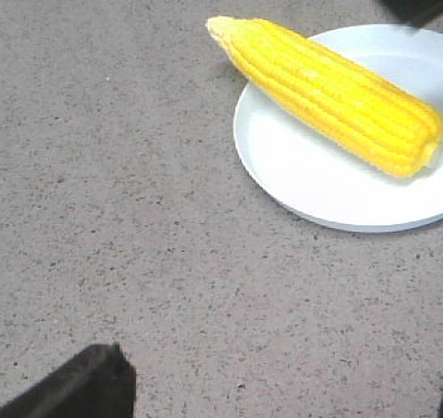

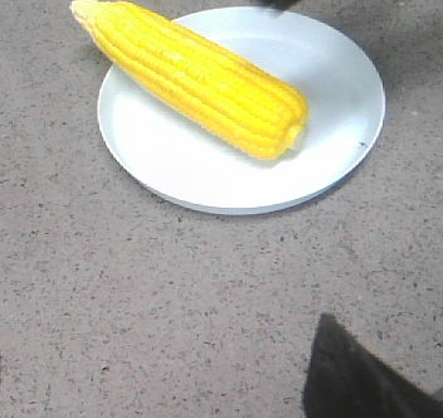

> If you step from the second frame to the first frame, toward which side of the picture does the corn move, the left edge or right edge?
Right edge.
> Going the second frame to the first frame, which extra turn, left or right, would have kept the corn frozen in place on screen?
Right.
